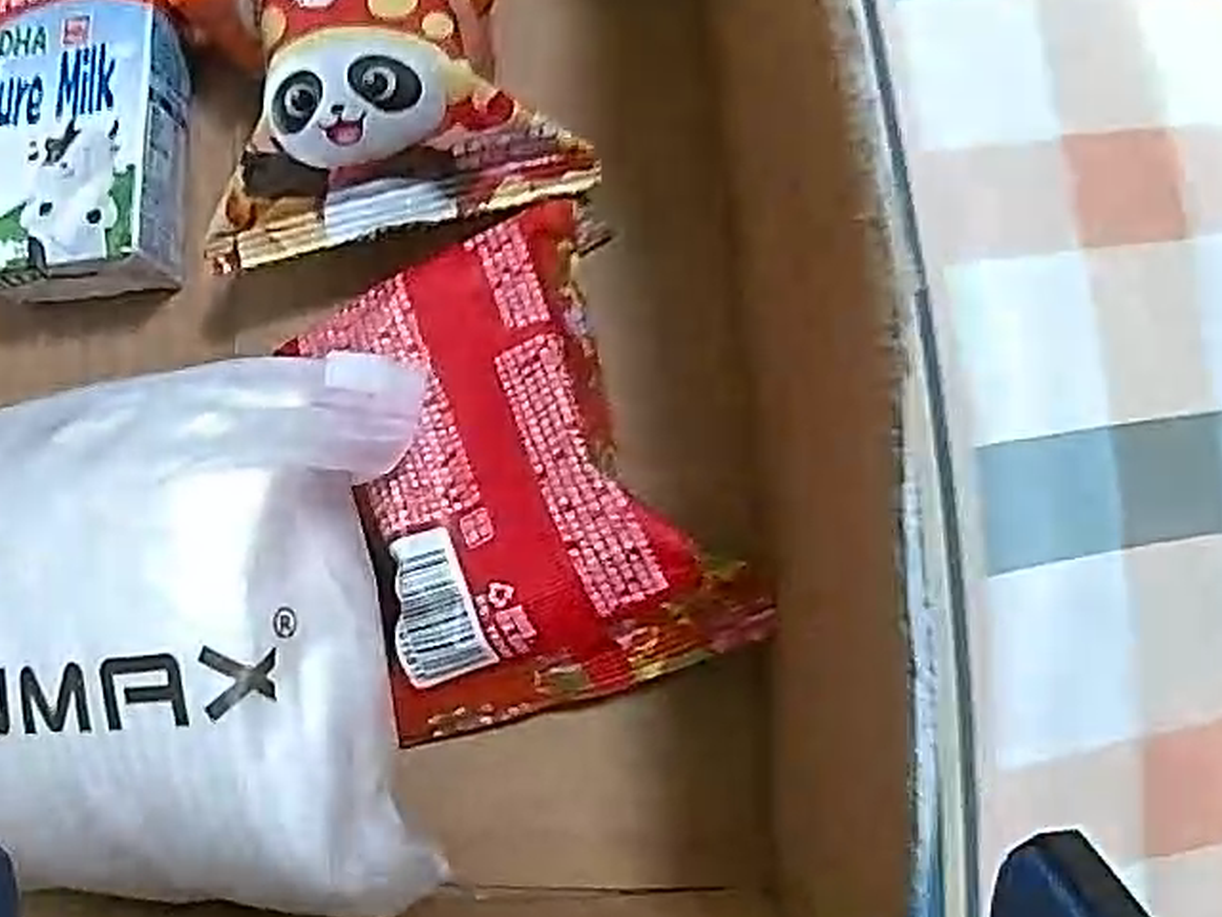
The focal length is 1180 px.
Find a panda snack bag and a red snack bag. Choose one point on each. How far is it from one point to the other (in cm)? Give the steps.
Panda snack bag: pixel (377, 121), depth ≈ 21.5 cm
Red snack bag: pixel (535, 587), depth ≈ 21.2 cm
Offset in the image plane ≈ 9.3 cm
Depth offset = 21.5 − 21.2 = 0.3 cm
Total distance = √(offset in the image plane² + depth offset²) = √(9.3² + 0.3²) = 9.3 cm
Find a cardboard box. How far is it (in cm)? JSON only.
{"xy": [684, 872], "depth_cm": 22.2}
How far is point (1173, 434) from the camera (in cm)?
22.9
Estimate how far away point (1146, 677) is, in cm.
22.2
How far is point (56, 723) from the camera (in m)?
0.191
